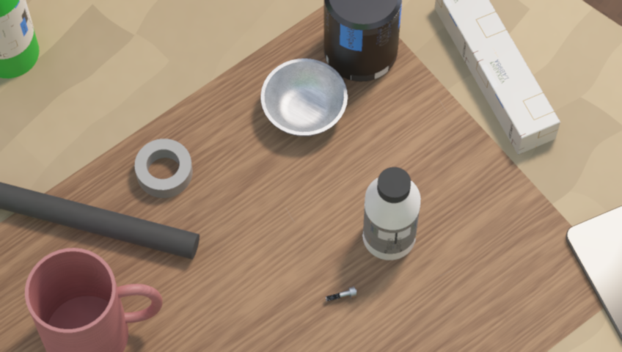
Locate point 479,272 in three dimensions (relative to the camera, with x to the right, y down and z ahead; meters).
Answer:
(0.158, 0.091, 1.631)

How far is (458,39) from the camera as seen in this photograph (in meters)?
1.72

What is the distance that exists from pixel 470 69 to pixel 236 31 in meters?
0.24

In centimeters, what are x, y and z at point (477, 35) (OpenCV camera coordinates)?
(16.3, -13.7, 169.8)

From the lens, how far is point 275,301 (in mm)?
1619

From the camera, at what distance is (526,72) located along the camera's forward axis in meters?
1.68

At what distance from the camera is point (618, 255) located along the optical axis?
1.63 m

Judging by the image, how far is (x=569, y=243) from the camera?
1.64 metres

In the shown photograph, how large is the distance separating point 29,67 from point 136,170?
0.543 ft

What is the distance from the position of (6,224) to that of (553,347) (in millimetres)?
529

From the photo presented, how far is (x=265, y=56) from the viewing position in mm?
1730

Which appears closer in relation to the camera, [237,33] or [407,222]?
[407,222]

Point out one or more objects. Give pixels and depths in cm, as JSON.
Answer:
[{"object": "can", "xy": [361, 37], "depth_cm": 163.3}]

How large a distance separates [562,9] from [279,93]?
303 mm

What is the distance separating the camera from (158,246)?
1623mm

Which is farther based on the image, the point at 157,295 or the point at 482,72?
the point at 482,72

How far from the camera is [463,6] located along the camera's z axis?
1.71m
